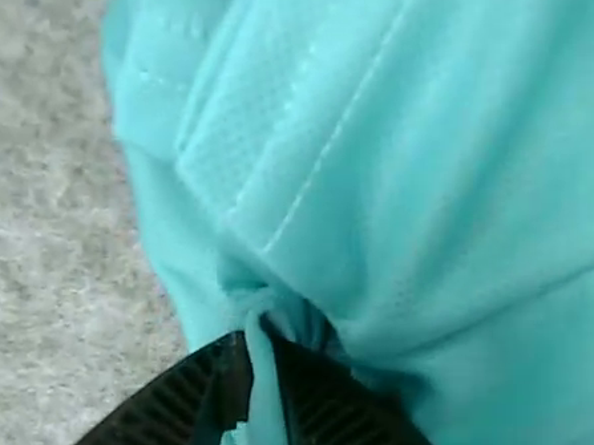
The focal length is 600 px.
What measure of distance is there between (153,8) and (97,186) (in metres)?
0.036

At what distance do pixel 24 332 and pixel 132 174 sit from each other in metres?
0.047

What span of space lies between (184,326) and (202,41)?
5.9cm

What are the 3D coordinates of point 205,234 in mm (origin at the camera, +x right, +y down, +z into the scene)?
(-17, 2, 114)

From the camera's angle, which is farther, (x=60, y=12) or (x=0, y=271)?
(x=0, y=271)

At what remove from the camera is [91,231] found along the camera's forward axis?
121 mm

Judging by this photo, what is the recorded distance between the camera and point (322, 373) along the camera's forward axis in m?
0.110

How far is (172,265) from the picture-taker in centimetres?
11.8

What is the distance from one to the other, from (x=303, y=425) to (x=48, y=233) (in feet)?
0.211

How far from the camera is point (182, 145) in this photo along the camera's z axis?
4.14 inches

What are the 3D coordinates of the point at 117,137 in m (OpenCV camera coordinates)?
(-0.033, -0.015, 0.110)

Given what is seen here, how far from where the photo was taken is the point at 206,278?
0.386ft

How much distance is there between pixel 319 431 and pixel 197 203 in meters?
0.046

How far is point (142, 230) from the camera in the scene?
0.389 feet

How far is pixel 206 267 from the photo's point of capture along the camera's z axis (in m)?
0.117

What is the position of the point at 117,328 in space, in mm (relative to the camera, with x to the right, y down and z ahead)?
(-39, 23, 131)

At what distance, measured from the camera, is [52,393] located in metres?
0.138

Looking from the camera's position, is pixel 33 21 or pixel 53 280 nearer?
pixel 33 21

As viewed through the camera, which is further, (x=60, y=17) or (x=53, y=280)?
(x=53, y=280)

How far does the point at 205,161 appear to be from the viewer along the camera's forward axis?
10.5 cm

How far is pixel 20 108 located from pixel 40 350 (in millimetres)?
54
